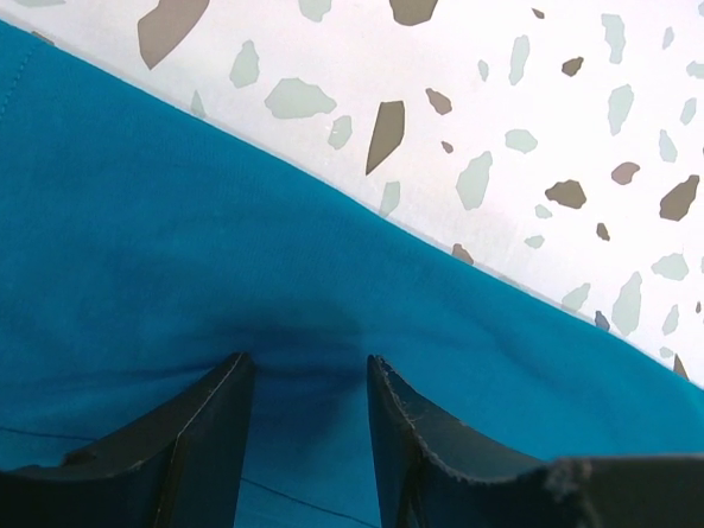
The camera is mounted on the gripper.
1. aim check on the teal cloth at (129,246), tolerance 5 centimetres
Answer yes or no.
no
